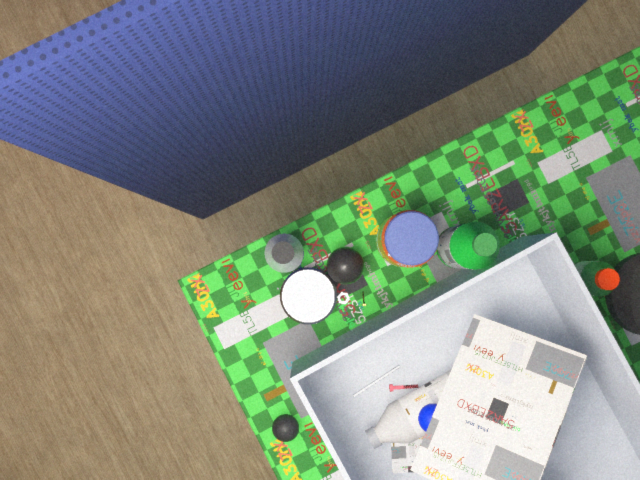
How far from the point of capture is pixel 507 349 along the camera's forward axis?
3.509ft

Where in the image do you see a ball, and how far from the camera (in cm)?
[285,428], 115.2 cm

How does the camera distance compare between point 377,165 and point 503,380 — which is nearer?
point 503,380

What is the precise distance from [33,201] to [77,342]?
39.7cm

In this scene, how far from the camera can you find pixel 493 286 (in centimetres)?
120.0

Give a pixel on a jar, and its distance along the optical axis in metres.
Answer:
[407,239], 1.090 metres

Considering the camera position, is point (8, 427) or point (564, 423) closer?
point (564, 423)

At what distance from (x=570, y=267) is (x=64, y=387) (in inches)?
59.48

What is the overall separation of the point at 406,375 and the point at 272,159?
65.3cm

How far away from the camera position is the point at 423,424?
109.4 cm

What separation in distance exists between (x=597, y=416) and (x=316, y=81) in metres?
0.661

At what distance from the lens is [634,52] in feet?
3.991

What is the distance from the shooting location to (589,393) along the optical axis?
1198 mm

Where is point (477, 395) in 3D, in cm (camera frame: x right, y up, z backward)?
(21.3, -21.0, -106.1)

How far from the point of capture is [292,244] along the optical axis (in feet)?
3.472

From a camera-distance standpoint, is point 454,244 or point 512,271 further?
point 512,271

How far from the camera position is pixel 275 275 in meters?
1.198

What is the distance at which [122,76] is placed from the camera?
0.718 m

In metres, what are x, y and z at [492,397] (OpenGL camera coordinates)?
(0.232, -0.212, -1.054)
